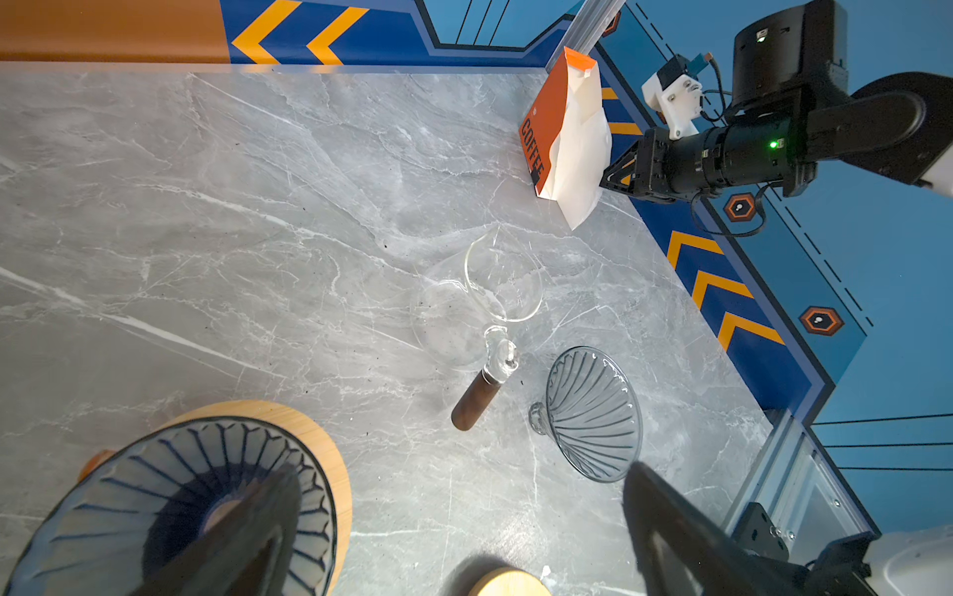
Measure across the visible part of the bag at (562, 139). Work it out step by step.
Physical size ≈ 12.6 cm
Opposite edges: (522, 147), (609, 131)
Size in the image = sqrt((609 - 522)^2 + (147 - 131)^2) = 88 px
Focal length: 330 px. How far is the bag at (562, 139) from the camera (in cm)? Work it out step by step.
Depth = focal length * physical size / size in the image = 330 * 12.6 / 88 = 47.2 cm
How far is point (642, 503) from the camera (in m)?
0.087
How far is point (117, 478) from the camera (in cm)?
12.3
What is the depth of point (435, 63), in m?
0.552
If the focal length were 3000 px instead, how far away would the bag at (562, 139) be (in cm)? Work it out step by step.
Depth = focal length * physical size / size in the image = 3000 * 12.6 / 88 = 429.5 cm
